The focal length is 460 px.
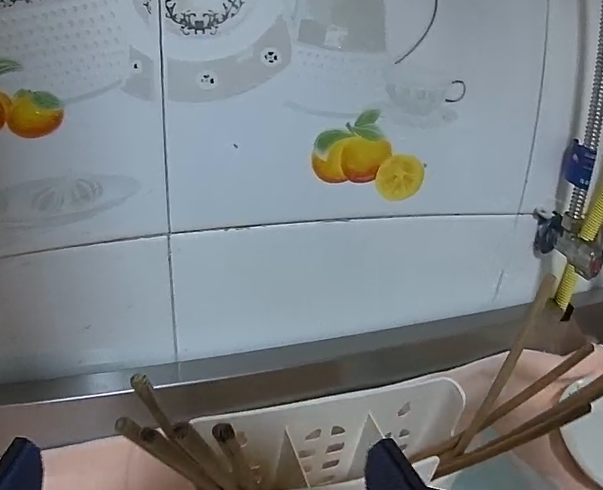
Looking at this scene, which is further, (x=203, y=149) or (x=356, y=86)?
(x=356, y=86)

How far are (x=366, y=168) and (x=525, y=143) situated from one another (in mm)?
179

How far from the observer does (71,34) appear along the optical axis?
0.227m

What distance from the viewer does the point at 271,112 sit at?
29.7 cm

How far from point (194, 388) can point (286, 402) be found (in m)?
0.083

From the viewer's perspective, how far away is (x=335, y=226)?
354mm

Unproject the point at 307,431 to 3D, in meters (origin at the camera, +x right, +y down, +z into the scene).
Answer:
(0.007, 0.124, 0.295)

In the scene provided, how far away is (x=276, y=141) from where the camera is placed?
30.7cm

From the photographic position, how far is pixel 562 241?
16.92 inches

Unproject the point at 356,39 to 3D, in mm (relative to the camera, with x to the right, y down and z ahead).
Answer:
(43, -142, 297)

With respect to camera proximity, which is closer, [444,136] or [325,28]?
[325,28]

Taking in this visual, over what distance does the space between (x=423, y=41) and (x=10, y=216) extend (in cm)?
31.3

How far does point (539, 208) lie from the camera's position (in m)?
0.437

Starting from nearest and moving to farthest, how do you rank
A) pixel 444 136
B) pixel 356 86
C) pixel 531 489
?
pixel 356 86 → pixel 444 136 → pixel 531 489

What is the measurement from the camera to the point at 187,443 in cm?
16.5

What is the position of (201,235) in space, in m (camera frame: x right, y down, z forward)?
(-0.068, -0.007, 0.314)

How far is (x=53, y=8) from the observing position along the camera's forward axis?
21.5 cm

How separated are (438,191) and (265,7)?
20.2 cm

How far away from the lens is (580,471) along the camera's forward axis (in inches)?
16.22

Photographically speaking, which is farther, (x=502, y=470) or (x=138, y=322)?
(x=502, y=470)

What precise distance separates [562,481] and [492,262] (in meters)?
0.251

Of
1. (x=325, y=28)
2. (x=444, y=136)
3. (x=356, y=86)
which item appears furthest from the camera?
(x=444, y=136)

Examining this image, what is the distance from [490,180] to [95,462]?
0.415 m
